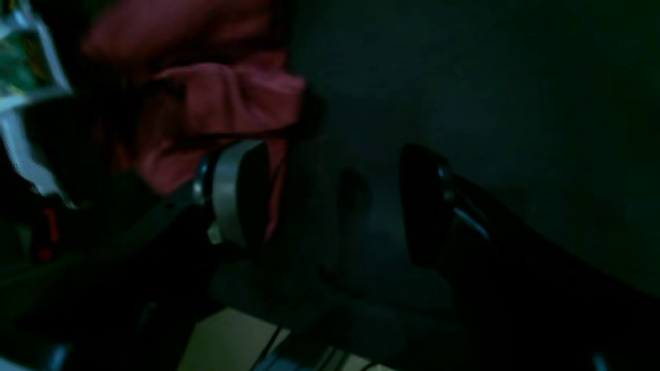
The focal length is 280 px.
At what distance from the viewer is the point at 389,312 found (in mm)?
203

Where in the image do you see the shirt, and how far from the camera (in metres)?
[217,98], 0.202 metres

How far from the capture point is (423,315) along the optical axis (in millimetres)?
191

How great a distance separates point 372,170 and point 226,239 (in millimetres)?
126

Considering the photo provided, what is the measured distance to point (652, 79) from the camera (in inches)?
4.76

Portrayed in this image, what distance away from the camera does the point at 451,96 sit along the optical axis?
0.16 m

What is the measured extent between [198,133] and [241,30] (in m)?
0.08

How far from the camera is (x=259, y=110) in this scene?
0.656 feet

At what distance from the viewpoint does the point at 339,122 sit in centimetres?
19.4

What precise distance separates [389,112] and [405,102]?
1.1 centimetres

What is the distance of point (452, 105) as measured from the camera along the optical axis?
0.523 ft

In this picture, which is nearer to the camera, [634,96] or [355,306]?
[634,96]

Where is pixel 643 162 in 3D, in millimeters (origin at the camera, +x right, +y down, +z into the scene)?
(144, -11, 127)

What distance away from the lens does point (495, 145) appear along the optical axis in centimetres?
15.4

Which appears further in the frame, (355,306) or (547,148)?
(355,306)

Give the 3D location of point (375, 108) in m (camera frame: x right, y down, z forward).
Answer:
(0.029, -0.049, 0.180)

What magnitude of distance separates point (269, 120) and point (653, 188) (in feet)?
0.69

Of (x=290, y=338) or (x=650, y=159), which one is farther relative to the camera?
(x=290, y=338)
